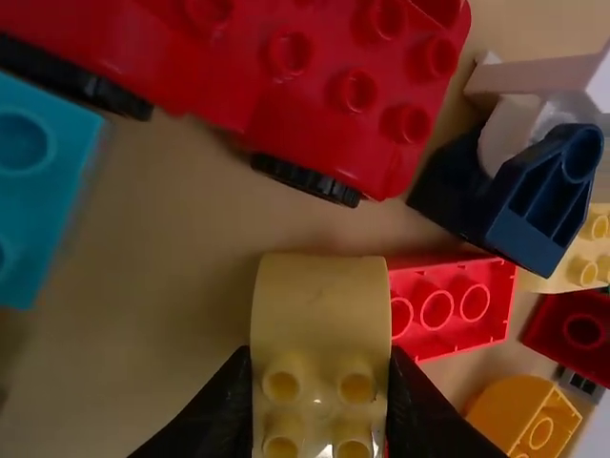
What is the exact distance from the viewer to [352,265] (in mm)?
91

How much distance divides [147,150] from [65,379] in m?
0.058

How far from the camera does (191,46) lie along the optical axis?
0.207 feet

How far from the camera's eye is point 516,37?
12.2 centimetres

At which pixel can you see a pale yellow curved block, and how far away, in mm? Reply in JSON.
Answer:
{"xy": [321, 309], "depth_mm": 83}

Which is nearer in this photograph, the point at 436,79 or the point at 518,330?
the point at 436,79

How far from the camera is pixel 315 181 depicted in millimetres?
80

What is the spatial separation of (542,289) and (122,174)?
135 mm

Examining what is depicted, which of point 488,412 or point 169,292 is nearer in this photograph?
point 169,292

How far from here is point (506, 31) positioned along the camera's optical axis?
0.120 metres

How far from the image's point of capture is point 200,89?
0.067 meters

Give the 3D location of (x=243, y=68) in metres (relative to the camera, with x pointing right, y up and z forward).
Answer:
(-0.013, 0.031, 0.070)

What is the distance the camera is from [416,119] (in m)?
0.089

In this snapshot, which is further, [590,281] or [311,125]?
[590,281]

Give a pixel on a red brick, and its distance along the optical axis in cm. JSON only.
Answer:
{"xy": [448, 301], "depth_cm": 11.6}

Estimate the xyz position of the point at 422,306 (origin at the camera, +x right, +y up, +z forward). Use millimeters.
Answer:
(33, -22, 112)

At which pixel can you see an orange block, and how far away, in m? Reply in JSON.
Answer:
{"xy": [524, 415], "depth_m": 0.134}

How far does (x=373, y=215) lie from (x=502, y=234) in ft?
0.120

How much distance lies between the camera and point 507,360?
158mm

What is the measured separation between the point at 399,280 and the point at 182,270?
6.0 centimetres
